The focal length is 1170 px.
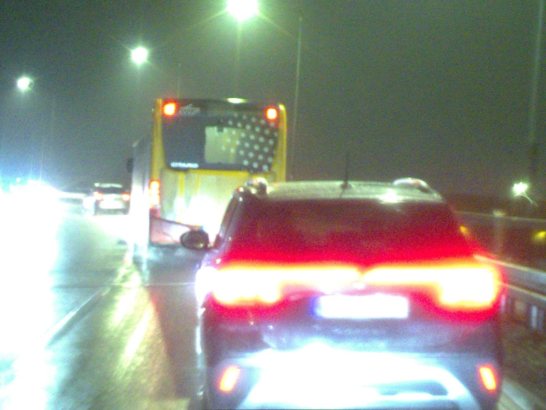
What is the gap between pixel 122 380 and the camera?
9.11 meters

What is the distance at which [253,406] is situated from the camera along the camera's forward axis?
5698mm

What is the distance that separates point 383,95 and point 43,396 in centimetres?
397

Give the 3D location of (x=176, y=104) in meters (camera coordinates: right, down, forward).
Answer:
(-1.74, -1.78, 21.00)

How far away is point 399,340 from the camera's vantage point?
5.79 m

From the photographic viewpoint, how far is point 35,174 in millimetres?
42287

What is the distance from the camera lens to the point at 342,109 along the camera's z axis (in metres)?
5.84

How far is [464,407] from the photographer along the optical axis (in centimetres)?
577

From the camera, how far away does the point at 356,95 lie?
5.80m

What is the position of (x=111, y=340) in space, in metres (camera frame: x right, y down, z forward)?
(-1.56, 1.30, 11.32)

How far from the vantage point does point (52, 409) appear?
25.3 feet

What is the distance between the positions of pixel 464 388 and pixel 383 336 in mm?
484

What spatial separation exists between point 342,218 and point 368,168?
0.28 metres

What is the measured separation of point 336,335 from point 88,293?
10.4 meters

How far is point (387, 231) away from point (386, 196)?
0.65 ft

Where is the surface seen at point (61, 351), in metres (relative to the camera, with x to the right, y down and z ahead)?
(-1.89, 1.30, 10.50)

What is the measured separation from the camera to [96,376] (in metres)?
9.27

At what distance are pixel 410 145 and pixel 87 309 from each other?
903 cm
